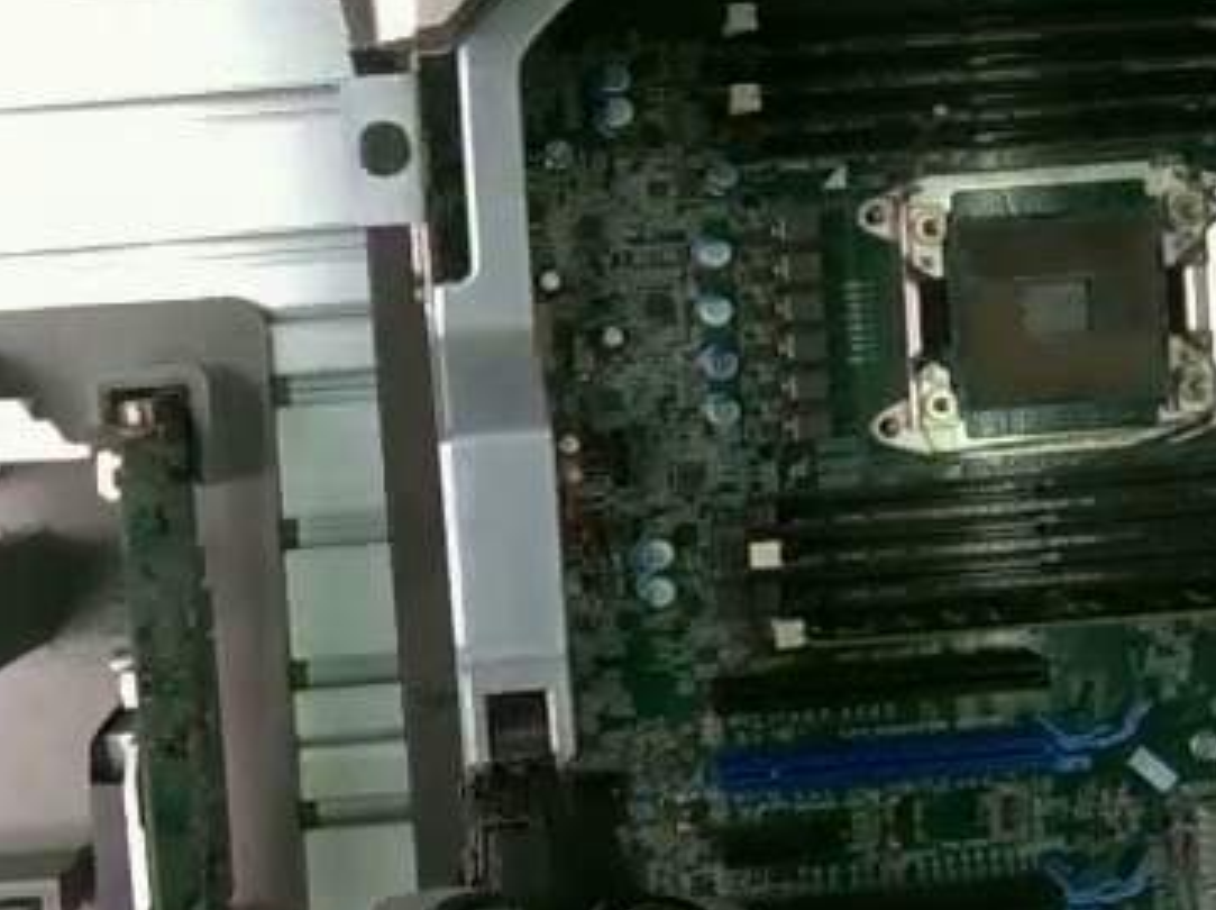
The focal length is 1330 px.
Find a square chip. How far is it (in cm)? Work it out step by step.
Pixel: (1056, 294)
Opposite edges: (948, 308), (1167, 308)
Size in pixels = 1167 − 948 = 219 px
True size ≈ 5.9 cm
Depth = focal length × true size / size in pixels = 1330 × 5.9 / 219 = 35.8 cm
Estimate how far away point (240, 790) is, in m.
0.368
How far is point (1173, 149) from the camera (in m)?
0.350
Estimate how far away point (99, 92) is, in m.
0.367
